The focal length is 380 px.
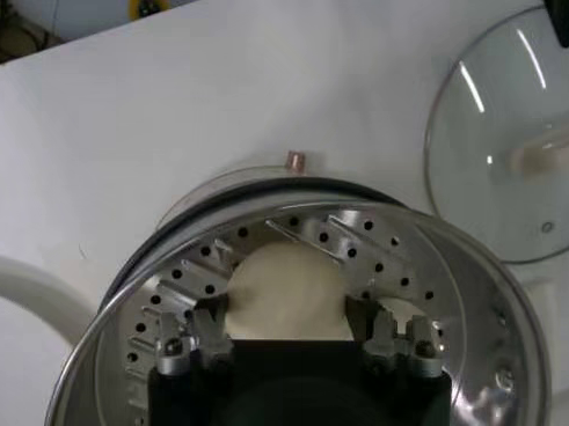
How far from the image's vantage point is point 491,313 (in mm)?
263

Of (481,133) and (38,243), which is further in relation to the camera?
(481,133)

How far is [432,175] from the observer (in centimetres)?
42.9

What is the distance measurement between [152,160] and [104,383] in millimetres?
206

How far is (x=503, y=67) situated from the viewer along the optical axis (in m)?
0.418

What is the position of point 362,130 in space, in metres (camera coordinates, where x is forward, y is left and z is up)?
(0.403, -0.081, 0.087)

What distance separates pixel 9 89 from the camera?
1.084ft

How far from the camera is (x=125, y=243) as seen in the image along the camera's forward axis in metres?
0.379

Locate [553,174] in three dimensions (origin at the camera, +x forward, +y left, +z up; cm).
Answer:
(45.7, -31.6, 4.6)

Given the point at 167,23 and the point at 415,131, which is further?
the point at 415,131

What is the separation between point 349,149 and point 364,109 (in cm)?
4.4

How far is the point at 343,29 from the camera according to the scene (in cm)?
37.7

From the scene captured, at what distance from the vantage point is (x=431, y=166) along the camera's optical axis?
0.427 metres

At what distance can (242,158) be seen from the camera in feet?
1.262

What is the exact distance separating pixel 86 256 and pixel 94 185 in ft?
0.240

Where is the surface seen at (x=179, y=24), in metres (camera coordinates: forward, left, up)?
(0.348, 0.098, 0.175)

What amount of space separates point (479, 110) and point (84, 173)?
0.419 m

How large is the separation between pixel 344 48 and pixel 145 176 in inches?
9.29

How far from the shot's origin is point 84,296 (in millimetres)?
382

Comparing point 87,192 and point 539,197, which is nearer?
point 87,192

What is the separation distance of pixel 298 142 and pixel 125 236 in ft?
0.658
